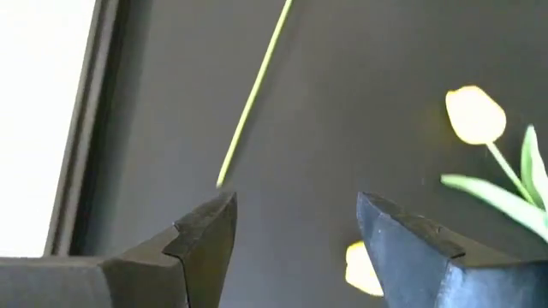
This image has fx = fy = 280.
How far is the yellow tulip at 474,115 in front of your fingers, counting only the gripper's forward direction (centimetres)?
11.9 centimetres.
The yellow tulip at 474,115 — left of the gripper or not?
No.
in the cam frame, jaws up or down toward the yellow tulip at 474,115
Up.
